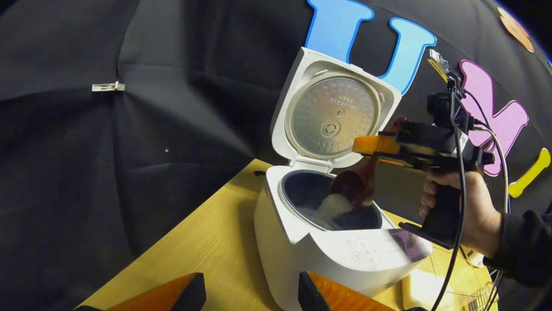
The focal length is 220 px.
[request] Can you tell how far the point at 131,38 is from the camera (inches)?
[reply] 16.5 in
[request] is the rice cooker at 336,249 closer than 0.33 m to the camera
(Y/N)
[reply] Y
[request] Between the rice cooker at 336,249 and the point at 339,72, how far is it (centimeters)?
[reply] 32.3 cm
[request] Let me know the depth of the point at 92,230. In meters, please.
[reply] 0.461 m
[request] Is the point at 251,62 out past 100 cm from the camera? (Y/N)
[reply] N
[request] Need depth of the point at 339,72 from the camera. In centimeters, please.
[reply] 35.8 cm
